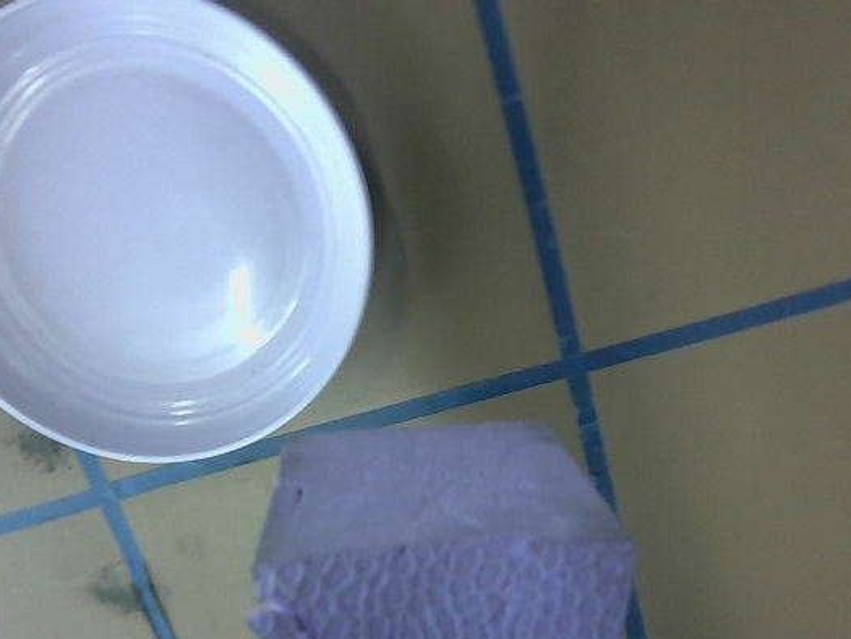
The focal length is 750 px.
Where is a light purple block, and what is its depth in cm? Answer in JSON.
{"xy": [449, 618], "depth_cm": 13.1}
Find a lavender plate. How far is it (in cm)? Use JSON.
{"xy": [127, 227], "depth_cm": 33.5}
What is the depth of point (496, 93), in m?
0.32
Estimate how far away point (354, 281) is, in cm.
31.9
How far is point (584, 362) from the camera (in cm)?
35.2
